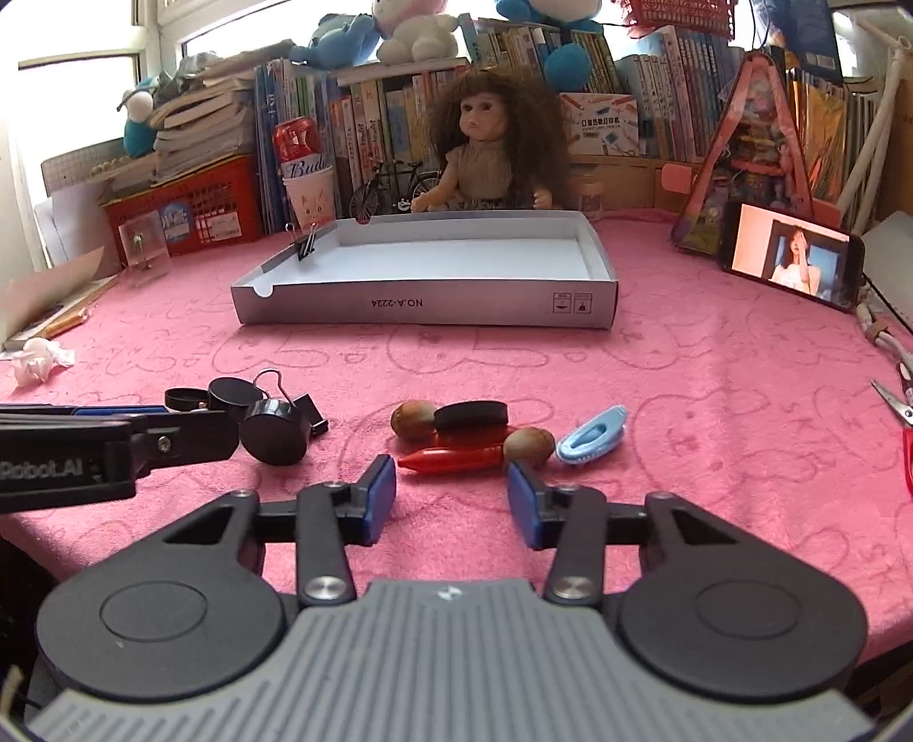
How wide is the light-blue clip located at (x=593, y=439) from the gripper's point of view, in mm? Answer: 17
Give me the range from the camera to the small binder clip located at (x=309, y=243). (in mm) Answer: 438
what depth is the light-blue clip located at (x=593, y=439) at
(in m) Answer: 0.183
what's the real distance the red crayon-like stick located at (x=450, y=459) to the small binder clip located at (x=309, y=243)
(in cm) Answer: 34.8
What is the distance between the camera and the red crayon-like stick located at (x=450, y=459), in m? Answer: 0.181
